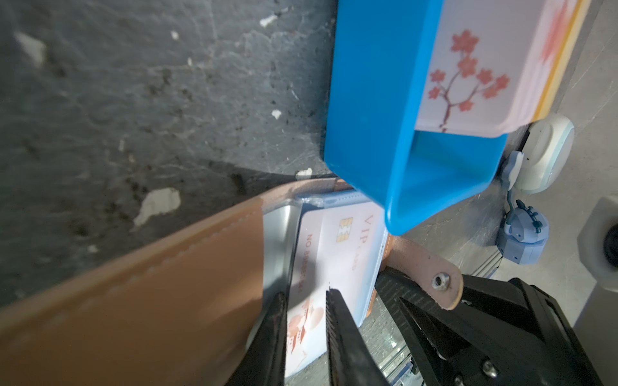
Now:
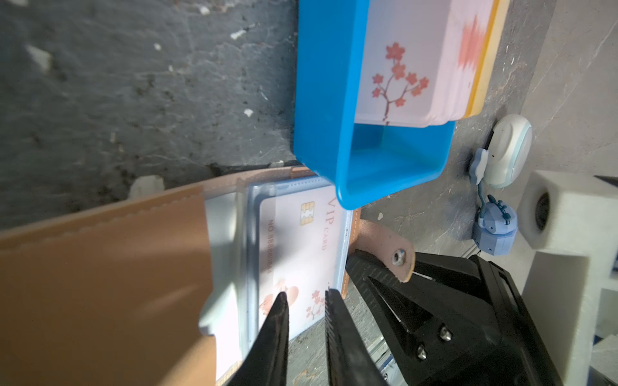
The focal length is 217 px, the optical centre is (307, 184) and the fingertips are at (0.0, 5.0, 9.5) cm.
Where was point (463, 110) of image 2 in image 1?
[532, 113]
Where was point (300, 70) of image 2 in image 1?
[338, 64]
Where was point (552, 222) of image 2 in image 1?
out of view
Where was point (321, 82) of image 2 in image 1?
[368, 78]
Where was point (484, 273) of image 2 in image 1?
[530, 301]
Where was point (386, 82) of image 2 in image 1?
[449, 80]
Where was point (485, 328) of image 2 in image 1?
[541, 371]
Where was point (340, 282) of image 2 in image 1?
[368, 300]
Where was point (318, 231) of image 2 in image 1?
[352, 249]
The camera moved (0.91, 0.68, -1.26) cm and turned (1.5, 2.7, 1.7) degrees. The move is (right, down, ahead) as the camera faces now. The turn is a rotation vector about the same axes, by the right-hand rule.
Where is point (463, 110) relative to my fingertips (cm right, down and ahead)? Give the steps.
Same point in image 1: (532, 113)
Lens distortion: small
With the camera's turn undone = (532, 113) rotated by (-1.5, -2.7, -1.7) degrees = (508, 116)
Shift in x = 508 - 463 = 45 px
Pixels from centre = 508 - 307 = 201 px
Depth = (focal length * move right - pixels from centre * move ahead) / shift = (217 * 0.91 - 201 * (-1.26)) / 45 = (197.47 - (-253.26)) / 45 = 450.73 / 45 = 10.0 cm
Right of the camera ~ 7.2 cm
Down from the camera ~ -3.2 cm
Offset = (right, down, depth) - fingertips = (7.2, -3.2, 10.0) - (0.0, 5.0, 9.5) = (7.2, -8.2, 0.5) cm
Between the fingers? no
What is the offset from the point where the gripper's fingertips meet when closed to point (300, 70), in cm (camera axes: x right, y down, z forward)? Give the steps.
Same point in image 1: (338, 64)
Lens distortion: small
With the camera's turn undone = (338, 64) rotated by (-1.5, -2.7, -1.7) degrees = (324, 71)
Shift in x = 324 - 300 = 24 px
Pixels from centre = 324 - 307 = 17 px
Depth = (focal length * move right - pixels from centre * move ahead) / shift = (217 * 0.91 - 17 * (-1.26)) / 24 = (197.47 - (-21.42)) / 24 = 218.89 / 24 = 9.1 cm
Right of the camera ~ -0.3 cm
Down from the camera ~ -4.5 cm
Offset = (right, down, depth) - fingertips = (-0.3, -4.5, 9.1) - (0.0, 5.0, 9.5) = (-0.3, -9.5, -0.4) cm
Between the fingers? no
